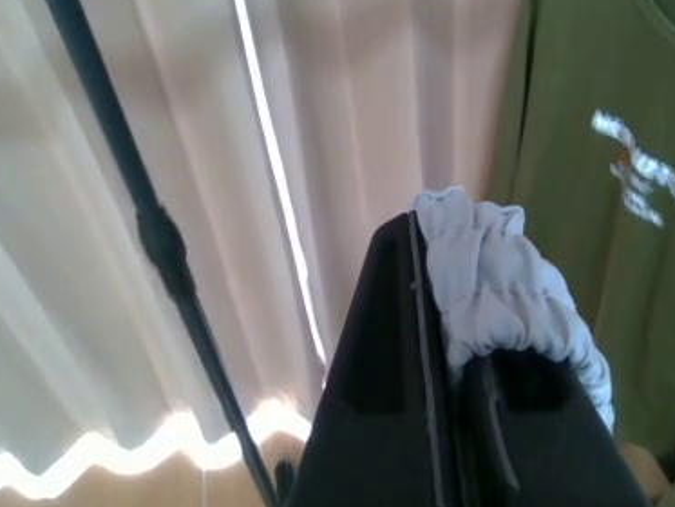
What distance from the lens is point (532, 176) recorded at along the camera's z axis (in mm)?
678

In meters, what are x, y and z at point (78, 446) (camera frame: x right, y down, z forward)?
(-0.517, 0.388, 1.211)

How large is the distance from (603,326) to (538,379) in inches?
25.67

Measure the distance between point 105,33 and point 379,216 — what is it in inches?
16.96

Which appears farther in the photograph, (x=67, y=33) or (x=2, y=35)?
(x=2, y=35)

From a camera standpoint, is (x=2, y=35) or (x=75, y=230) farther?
(x=75, y=230)

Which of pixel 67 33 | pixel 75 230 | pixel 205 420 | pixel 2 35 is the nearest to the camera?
pixel 67 33

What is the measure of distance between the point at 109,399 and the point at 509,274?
3.713ft

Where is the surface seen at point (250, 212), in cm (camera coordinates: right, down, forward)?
(-12.0, -5.8, 84.3)

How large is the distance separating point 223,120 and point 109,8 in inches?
6.82

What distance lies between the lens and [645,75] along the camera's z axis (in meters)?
0.518

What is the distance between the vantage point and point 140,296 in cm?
95.3

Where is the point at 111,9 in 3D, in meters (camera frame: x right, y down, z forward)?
(-0.237, -0.257, 0.637)

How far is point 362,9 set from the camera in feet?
2.210

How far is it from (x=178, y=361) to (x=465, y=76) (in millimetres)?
692

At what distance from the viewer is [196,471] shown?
1.189 m

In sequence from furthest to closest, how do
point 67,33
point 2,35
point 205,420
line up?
point 205,420, point 2,35, point 67,33

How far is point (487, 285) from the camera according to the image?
102 millimetres

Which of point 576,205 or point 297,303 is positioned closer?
point 576,205

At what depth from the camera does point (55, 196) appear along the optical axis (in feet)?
2.659

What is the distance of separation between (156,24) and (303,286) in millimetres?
447

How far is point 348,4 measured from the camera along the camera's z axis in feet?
2.187

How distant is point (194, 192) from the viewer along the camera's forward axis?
2.734 ft
